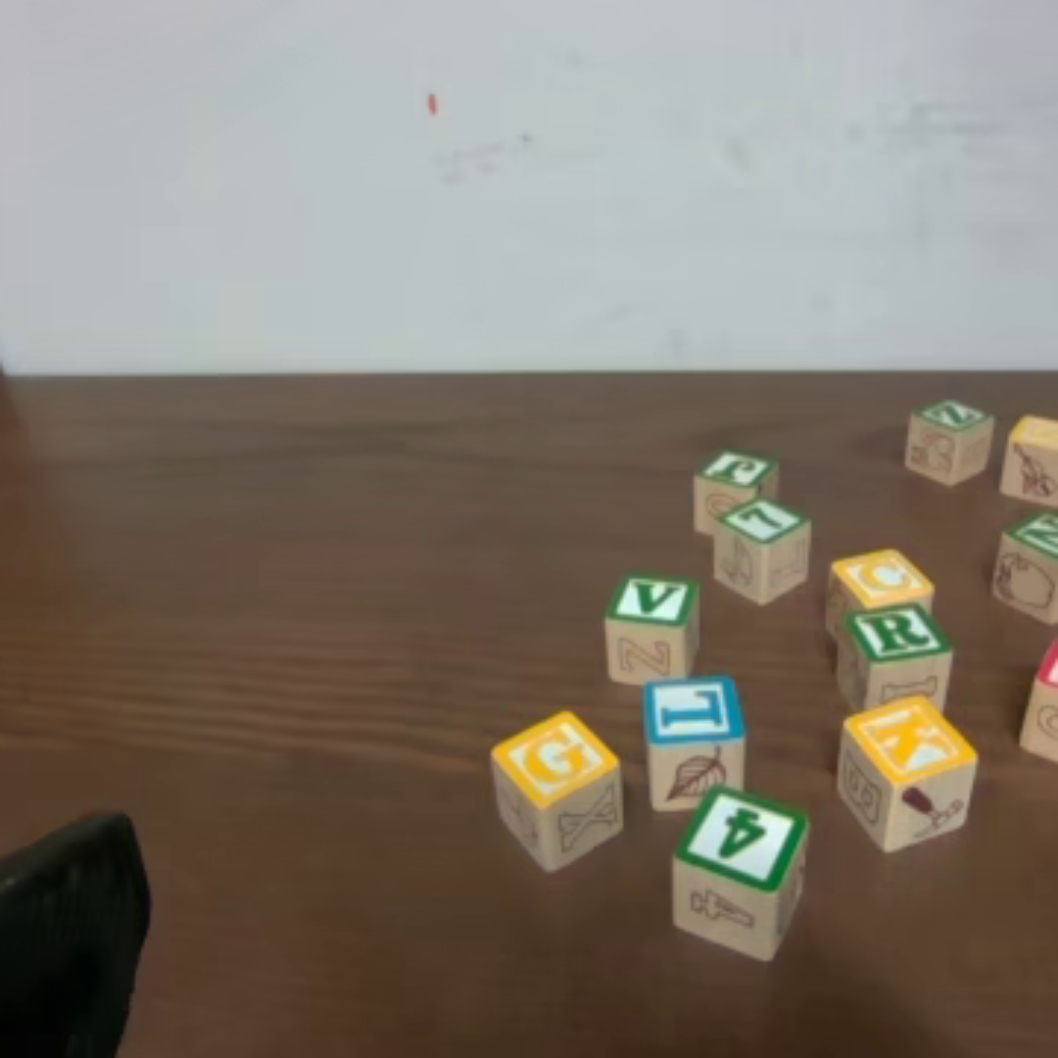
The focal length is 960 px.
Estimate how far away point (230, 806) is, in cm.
32.1
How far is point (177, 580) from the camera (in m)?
0.444
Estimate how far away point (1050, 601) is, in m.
0.372
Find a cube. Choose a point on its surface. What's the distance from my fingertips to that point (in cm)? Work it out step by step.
Where the fingertips would meet: at (592, 869), depth: about 9.5 cm
Cube: at (742, 853), depth: about 25.8 cm
Ahead = object depth - fingertip depth = 25.8 - 9.5 = 16.3 cm
Right of the fingertips: about 3.9 cm
Down from the fingertips: about 5.3 cm
Straight-line distance = sqrt(ahead^2 + right^2 + down^2) = sqrt(16.3^2 + 3.9^2 + 5.3^2) = 17.6 cm
